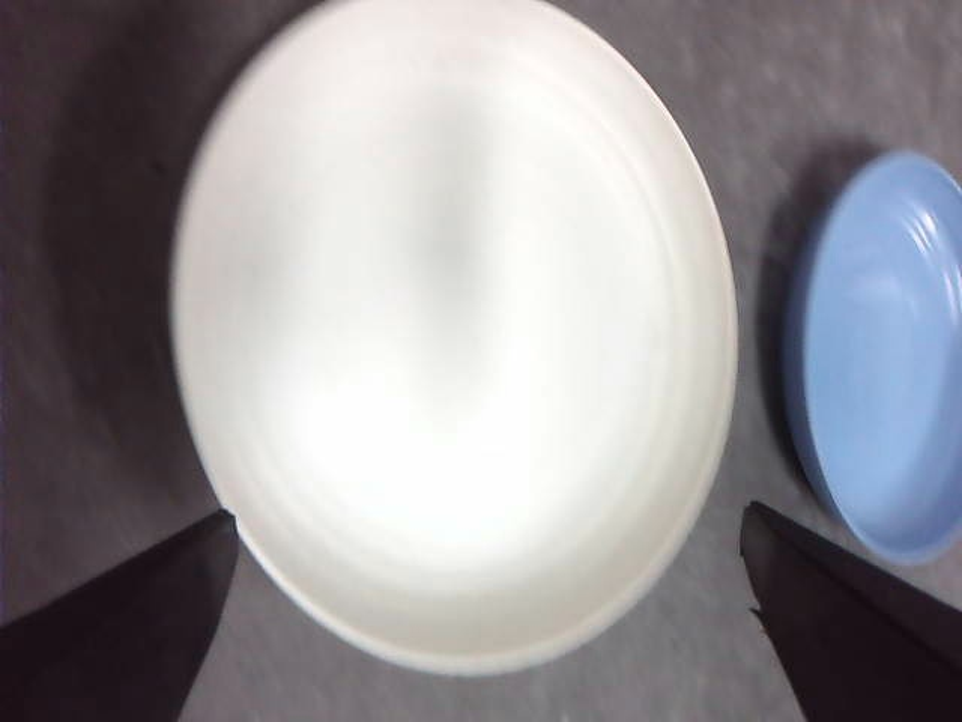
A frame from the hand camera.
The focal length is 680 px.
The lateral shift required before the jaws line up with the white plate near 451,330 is 1.5 cm left.
